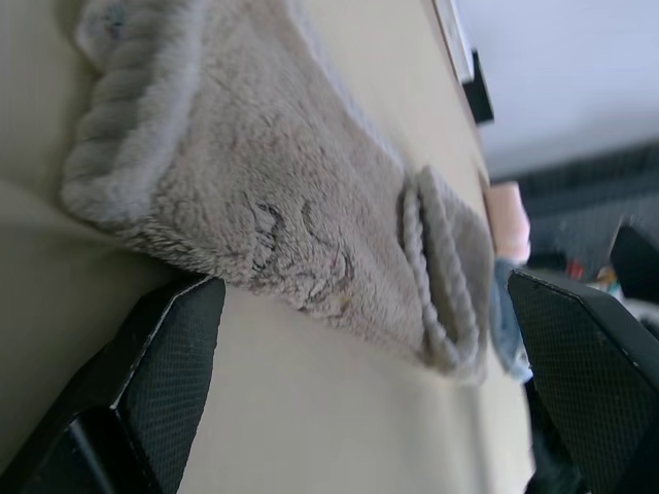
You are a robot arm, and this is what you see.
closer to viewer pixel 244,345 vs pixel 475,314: pixel 244,345
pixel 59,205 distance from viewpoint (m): 0.07
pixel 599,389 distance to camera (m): 0.06
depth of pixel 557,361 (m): 0.08
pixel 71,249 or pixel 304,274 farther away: pixel 304,274
